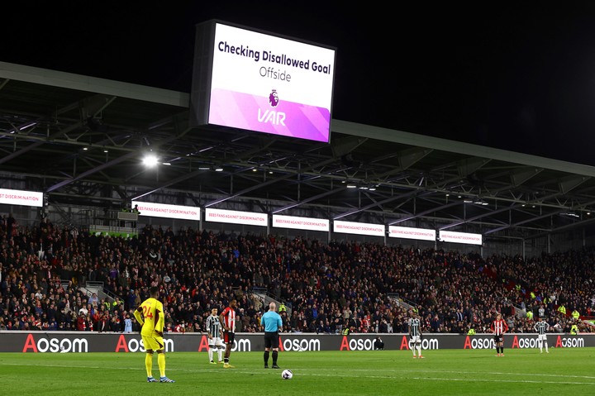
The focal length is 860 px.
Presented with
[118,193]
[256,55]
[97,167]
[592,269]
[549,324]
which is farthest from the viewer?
[592,269]

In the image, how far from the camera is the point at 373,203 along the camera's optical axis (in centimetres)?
6000

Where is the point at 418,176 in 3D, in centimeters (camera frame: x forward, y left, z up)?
(5528, -782, 139)

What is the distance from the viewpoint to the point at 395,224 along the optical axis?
70.2 meters

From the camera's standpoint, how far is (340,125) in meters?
42.2

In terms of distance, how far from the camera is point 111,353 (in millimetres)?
34812

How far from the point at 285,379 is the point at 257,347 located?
2236 cm

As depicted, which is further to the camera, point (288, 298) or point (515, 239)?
point (515, 239)

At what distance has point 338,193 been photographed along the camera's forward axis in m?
61.2

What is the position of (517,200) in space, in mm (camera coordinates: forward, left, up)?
(58375, -15027, -169)

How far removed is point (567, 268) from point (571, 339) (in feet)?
61.6

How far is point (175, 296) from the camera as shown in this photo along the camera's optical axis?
44.3 metres

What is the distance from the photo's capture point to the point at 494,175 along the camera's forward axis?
177ft

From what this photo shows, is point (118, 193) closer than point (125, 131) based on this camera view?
No

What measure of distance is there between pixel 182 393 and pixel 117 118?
86.1 ft

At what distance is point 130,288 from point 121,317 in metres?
4.77

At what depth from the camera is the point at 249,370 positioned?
894 inches

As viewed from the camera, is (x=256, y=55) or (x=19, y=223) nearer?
(x=256, y=55)

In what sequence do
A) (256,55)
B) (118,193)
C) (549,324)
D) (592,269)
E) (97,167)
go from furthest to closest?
(592,269)
(549,324)
(118,193)
(97,167)
(256,55)

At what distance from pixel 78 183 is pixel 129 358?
79.0 feet

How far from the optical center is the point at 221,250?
5328cm

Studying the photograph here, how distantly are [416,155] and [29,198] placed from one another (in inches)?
852

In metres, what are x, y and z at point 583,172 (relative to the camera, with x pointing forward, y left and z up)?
(54.28, -18.12, 1.63)
